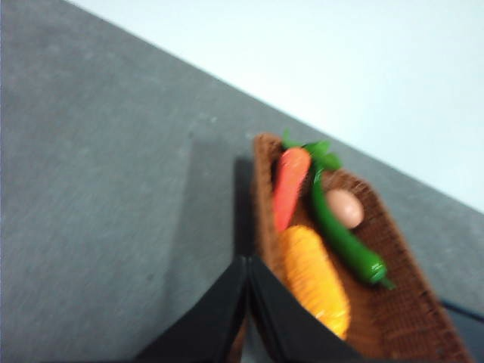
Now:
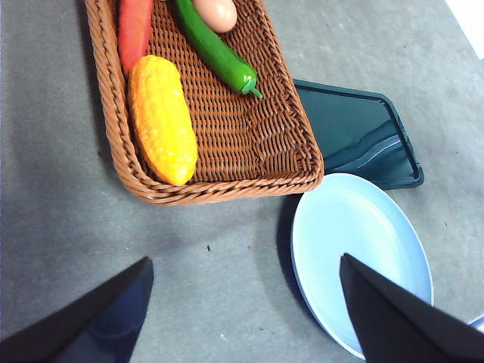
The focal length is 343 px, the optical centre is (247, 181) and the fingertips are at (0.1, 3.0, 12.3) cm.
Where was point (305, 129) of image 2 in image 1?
[446, 330]
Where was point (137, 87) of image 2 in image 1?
[287, 247]
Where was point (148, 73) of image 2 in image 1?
[298, 238]
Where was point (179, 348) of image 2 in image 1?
out of view
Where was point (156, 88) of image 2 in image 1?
[308, 249]
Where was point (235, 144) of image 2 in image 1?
[360, 336]
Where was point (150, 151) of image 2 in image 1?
[304, 301]
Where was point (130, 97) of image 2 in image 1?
[281, 254]
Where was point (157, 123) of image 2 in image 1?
[311, 277]
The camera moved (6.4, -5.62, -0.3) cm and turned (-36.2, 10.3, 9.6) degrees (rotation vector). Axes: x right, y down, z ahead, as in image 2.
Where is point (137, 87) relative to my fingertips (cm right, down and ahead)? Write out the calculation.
Match in image 1: (287, 247)
Lens distortion: small
With the camera's turn undone = (287, 247) rotated by (36.2, -10.3, -9.6) degrees = (215, 17)
Disparity in x = 215 - 137 = 78 px
Pixels from centre = 215 - 247 = -32 px
Depth = (focal length * move right - pixels from centre * move ahead) / disparity = (343 * 6.4 - (-32) * (-0.3)) / 78 = (2195.2 - 9.6) / 78 = 2185.6 / 78 = 28.0 cm
Right of the camera = (x - centre x) * depth / focal length = (137 - 247) * 28.0 / 343 = -9.0 cm
Down from the camera = (y - centre y) * depth / focal length = (87 - 181) * 28.0 / 343 = -7.7 cm
Offset = (right, down, depth) - fingertips = (-9.0, -7.7, 28.0) - (0.1, 3.0, 12.3) = (-9.1, -10.7, 15.7) cm
Between the fingers? no
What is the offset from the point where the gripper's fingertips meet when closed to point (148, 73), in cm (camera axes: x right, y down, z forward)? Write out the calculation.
Match in image 1: (298, 238)
Lens distortion: small
With the camera's turn undone = (298, 238) rotated by (36.2, -10.3, -9.6) degrees = (226, 4)
Disparity in x = 226 - 148 = 78 px
Pixels from centre = 226 - 247 = -21 px
Depth = (focal length * move right - pixels from centre * move ahead) / disparity = (343 * 6.4 - (-21) * (-0.3)) / 78 = (2195.2 - 6.3) / 78 = 2188.9 / 78 = 28.1 cm
Right of the camera = (x - centre x) * depth / focal length = (148 - 247) * 28.1 / 343 = -8.1 cm
Down from the camera = (y - centre y) * depth / focal length = (73 - 181) * 28.1 / 343 = -8.8 cm
Offset = (right, down, depth) - fingertips = (-8.1, -8.8, 28.1) - (0.1, 3.0, 12.3) = (-8.2, -11.8, 15.8) cm
Between the fingers? no
